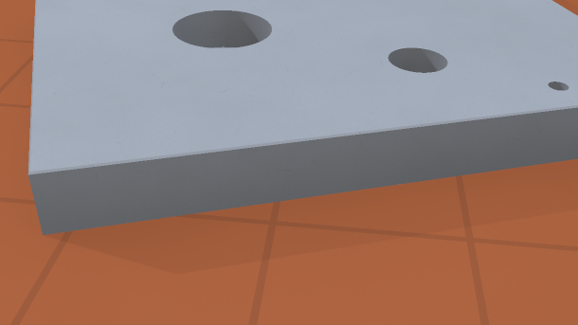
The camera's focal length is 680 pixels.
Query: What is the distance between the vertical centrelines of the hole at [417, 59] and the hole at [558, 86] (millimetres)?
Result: 43
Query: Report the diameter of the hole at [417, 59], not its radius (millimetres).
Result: 19
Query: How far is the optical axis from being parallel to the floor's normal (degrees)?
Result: 57
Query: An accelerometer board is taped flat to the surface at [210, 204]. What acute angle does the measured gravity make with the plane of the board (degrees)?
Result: 0
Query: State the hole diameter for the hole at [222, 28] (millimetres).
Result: 35
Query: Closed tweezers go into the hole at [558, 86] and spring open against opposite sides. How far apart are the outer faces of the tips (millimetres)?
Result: 6
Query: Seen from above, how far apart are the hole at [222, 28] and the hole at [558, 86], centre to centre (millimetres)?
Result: 112
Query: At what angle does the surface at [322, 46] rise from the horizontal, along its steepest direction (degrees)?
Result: 0
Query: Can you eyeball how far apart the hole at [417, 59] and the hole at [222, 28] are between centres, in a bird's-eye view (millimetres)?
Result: 68
